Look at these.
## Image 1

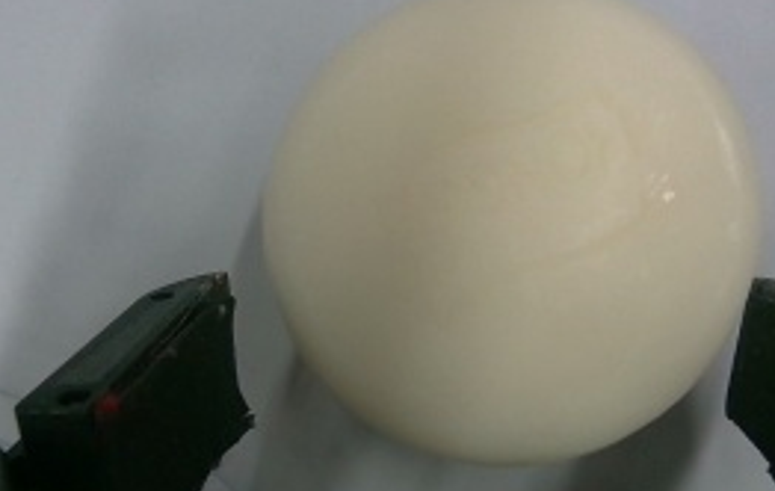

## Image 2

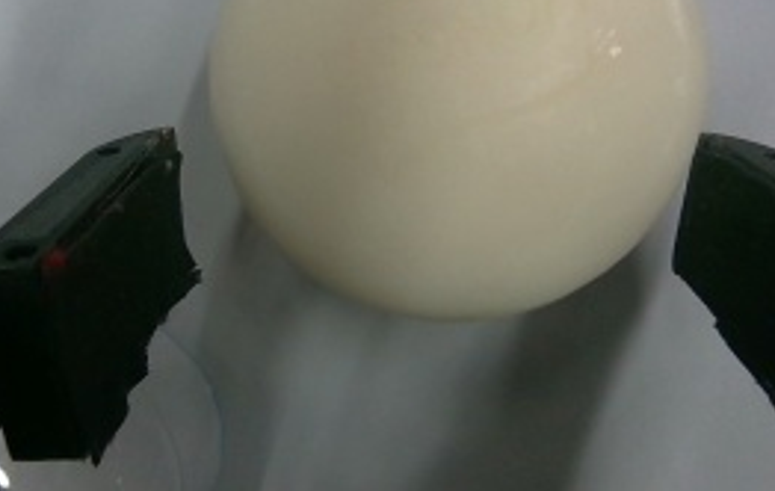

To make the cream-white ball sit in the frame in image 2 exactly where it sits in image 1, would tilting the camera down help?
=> No
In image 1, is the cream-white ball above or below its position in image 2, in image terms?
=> Below
